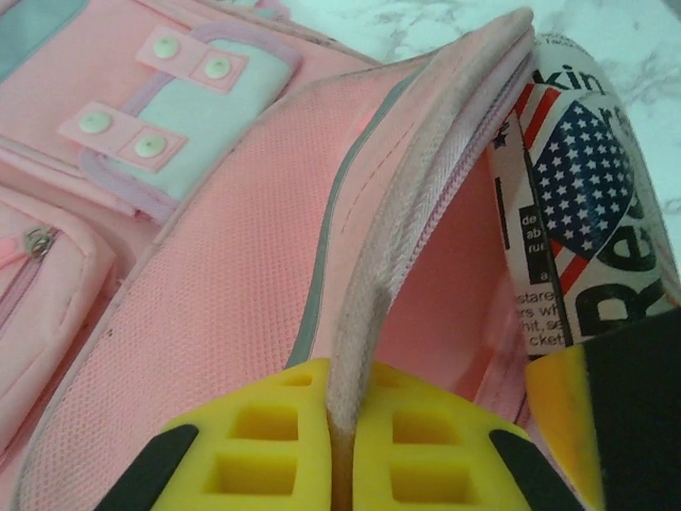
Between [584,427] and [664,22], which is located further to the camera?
[664,22]

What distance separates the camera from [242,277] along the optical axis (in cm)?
15.9

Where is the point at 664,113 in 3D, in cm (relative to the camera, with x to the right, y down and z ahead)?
(30.9, -13.3, 39.1)

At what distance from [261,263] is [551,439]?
111mm

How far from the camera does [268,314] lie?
15.3 centimetres

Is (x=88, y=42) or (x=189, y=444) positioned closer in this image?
(x=189, y=444)

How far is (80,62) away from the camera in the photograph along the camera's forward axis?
0.758ft

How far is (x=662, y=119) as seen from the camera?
38.8cm

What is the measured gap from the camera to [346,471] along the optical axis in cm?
6.5

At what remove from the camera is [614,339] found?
0.081m

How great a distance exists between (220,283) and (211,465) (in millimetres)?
108

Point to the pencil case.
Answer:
[581,193]

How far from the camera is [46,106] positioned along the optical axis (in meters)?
0.220

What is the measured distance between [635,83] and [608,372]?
17.51 inches

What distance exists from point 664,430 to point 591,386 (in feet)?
0.045

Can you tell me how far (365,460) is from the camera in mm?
56

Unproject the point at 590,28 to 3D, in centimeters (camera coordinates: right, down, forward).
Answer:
(26.4, -23.7, 43.3)

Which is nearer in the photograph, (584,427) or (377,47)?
(584,427)
